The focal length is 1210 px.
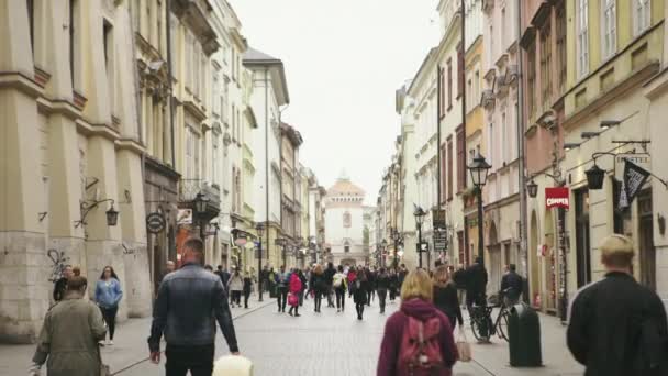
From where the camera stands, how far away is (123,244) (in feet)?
110

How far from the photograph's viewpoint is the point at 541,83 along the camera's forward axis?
33531 mm

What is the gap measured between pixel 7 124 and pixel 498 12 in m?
22.4

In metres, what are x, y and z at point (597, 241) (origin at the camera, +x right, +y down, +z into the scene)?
(5.35, 1.08, 24.52)

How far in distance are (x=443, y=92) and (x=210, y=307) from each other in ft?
172

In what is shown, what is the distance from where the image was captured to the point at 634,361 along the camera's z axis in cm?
735

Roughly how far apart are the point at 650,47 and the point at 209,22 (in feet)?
124

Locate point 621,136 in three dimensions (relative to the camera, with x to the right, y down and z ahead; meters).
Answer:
(5.22, -0.93, 21.92)

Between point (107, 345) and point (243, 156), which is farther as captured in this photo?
point (243, 156)

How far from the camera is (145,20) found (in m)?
39.6

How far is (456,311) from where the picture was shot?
53.7ft

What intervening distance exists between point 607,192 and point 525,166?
12434mm

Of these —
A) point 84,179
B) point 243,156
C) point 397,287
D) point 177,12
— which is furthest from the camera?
point 243,156

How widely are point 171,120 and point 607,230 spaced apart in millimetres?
22389

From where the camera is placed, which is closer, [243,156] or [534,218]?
[534,218]

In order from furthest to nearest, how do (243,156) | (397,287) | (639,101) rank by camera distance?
(243,156), (397,287), (639,101)

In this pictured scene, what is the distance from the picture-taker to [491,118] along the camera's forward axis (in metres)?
43.7

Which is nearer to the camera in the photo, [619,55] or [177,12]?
[619,55]

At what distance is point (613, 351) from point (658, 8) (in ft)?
40.5

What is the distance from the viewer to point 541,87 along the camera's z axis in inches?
1321

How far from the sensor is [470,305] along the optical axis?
84.6 ft

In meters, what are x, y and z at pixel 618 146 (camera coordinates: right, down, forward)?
(5.07, -0.74, 21.55)

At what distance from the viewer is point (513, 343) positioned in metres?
18.5
